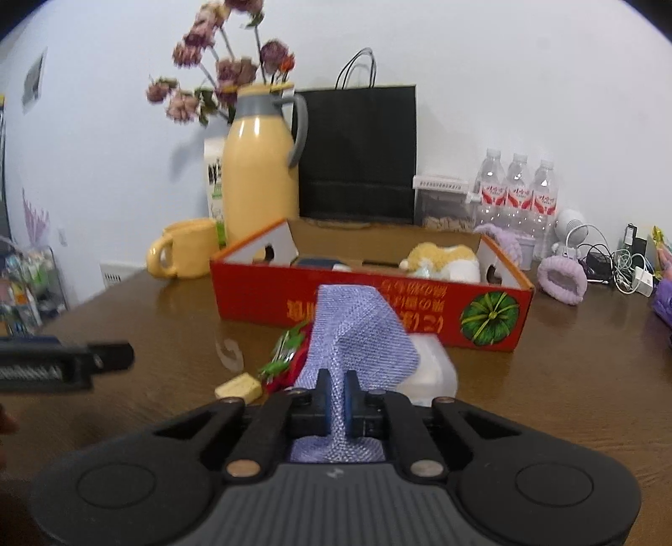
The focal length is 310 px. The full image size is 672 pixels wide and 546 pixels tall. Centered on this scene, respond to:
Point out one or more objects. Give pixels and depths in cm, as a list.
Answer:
- red cardboard box [420, 302]: 27.8 cm
- brown wooden desk [567, 399]: 21.2 cm

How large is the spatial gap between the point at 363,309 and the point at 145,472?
0.448 ft

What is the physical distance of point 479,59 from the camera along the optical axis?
470mm

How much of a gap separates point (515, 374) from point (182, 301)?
400mm

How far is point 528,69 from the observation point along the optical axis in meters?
0.44

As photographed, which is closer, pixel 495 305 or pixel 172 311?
pixel 495 305

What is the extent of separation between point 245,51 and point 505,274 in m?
0.80

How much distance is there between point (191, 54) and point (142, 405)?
670 mm

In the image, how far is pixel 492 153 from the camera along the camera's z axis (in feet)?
1.76

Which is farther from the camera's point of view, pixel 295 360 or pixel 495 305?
pixel 495 305

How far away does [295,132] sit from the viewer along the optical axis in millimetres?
565

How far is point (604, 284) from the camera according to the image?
1.574ft

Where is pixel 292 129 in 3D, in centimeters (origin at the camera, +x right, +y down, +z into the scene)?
(-9.1, -35.4, 56.4)

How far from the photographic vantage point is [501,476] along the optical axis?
49 mm

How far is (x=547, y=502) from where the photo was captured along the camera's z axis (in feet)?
0.12

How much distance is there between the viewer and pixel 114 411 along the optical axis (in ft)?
0.65

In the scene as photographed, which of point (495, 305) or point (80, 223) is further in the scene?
point (80, 223)

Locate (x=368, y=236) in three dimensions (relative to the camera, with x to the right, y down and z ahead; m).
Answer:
(0.049, -0.107, 0.488)
